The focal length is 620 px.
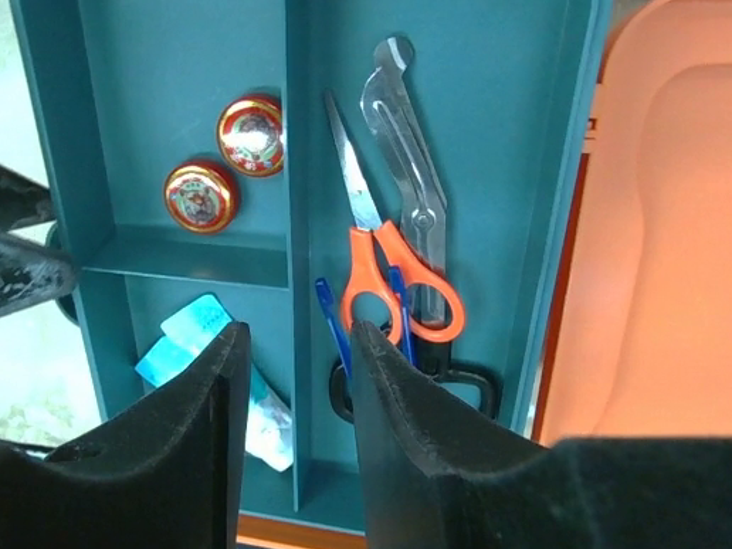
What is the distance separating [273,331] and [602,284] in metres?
0.119

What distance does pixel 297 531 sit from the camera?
26.4 centimetres

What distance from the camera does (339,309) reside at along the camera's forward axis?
22.2 centimetres

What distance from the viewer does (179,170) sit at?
7.84 inches

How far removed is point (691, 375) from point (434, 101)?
0.152 m

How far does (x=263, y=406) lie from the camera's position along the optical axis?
0.241 metres

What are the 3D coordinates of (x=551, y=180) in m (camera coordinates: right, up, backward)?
(0.051, 0.026, -0.175)

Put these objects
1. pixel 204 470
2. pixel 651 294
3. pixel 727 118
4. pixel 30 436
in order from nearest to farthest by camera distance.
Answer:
pixel 204 470, pixel 727 118, pixel 651 294, pixel 30 436

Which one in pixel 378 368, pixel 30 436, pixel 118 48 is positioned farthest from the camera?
pixel 30 436

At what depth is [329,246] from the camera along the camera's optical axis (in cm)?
21.2

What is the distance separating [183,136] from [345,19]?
0.217 feet

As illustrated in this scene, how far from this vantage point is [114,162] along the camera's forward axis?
20.9cm

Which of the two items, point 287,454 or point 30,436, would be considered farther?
point 30,436

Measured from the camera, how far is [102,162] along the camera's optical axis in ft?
0.681

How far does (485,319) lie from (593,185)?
0.056 meters

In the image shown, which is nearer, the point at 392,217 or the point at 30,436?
the point at 392,217

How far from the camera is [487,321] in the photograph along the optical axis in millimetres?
218

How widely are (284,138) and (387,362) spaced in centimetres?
9.2

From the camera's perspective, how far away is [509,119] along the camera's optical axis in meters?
0.185

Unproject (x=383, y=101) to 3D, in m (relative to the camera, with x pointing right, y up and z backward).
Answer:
(0.005, 0.052, -0.185)

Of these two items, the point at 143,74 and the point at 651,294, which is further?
the point at 651,294

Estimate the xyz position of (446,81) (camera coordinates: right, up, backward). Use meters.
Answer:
(0.023, 0.056, -0.183)

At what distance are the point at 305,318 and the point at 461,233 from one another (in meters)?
0.062
